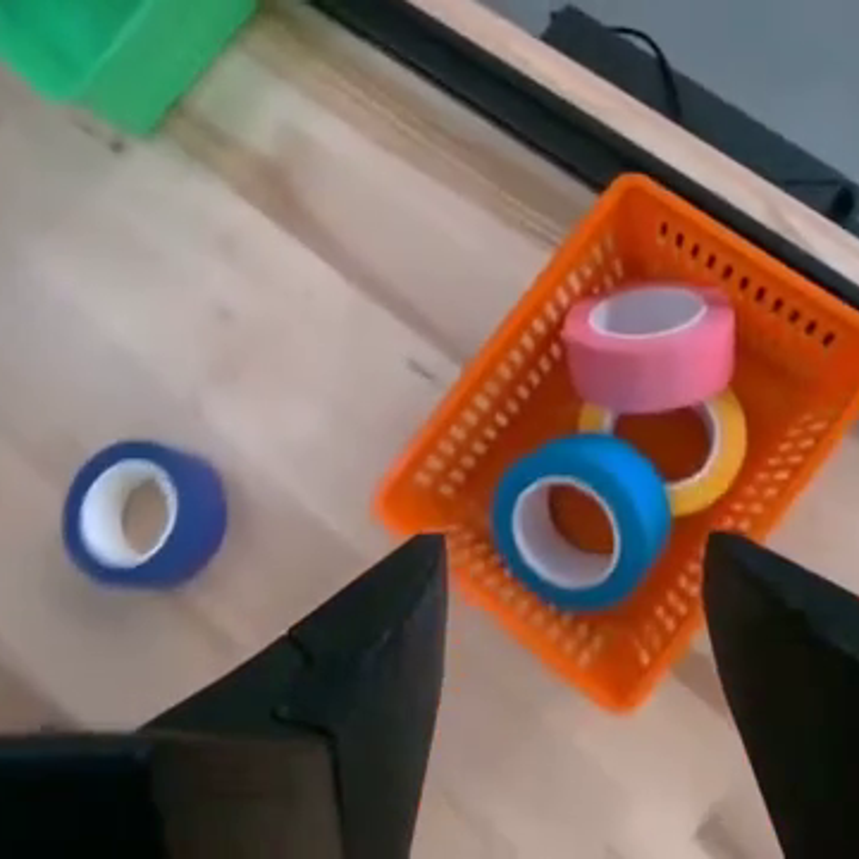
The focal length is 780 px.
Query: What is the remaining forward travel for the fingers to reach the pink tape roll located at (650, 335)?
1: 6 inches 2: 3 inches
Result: 1: 6 inches
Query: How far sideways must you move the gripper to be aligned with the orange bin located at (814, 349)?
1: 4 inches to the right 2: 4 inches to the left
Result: 1: 4 inches to the right
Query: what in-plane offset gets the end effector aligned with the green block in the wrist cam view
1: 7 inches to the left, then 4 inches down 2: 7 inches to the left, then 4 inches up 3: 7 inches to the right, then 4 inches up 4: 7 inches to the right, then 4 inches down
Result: 2: 7 inches to the left, then 4 inches up
